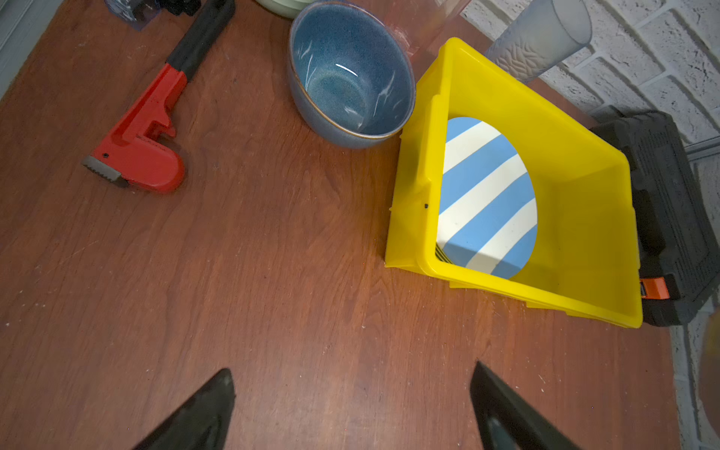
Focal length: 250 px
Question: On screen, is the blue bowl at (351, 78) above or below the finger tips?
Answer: Above.

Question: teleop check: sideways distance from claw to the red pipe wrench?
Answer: 6.9 inches to the left.

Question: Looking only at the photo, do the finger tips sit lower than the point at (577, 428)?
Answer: No.

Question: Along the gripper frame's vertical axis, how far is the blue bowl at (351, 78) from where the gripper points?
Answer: 4.3 inches up.

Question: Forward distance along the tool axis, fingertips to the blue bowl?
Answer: 12.1 inches.

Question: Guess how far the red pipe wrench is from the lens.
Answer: 8.4 inches.

